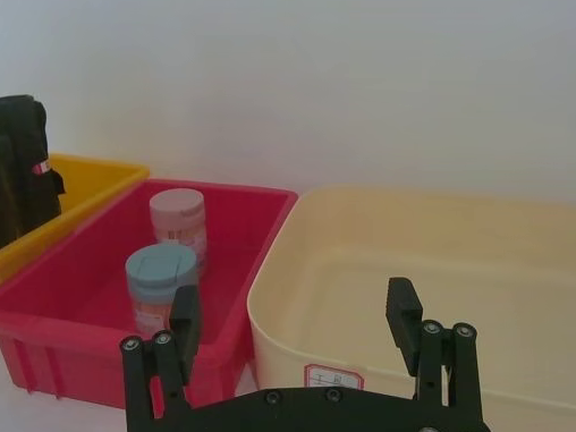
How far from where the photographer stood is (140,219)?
0.468 m

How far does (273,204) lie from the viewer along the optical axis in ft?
1.481

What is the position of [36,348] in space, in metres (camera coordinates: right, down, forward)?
(-0.159, 0.084, 0.279)

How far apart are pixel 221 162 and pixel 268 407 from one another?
452mm

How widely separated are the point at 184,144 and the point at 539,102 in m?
0.388

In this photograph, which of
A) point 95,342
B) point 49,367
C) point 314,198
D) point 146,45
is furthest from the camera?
point 146,45

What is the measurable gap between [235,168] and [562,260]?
360 mm

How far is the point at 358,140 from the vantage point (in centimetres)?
48.5

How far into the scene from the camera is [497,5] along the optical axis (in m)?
0.397

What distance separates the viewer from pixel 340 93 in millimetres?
468

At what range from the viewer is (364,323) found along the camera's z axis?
1.254 ft

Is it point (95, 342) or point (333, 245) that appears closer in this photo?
point (95, 342)

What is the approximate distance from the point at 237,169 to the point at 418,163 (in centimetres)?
21.1

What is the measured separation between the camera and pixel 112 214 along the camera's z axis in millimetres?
419

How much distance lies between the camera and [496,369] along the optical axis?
34.3 cm

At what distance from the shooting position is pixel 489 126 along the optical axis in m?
0.446

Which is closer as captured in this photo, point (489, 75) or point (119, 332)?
point (119, 332)

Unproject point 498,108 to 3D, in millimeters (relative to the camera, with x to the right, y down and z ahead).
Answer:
(207, -106, 436)

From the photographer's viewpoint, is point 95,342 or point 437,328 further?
point 95,342

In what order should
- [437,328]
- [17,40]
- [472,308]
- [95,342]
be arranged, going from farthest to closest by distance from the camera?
1. [17,40]
2. [472,308]
3. [95,342]
4. [437,328]

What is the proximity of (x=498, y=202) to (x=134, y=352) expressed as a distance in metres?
0.380

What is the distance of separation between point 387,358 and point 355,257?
0.428 ft

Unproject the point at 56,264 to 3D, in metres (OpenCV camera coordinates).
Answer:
(-0.183, 0.038, 0.347)
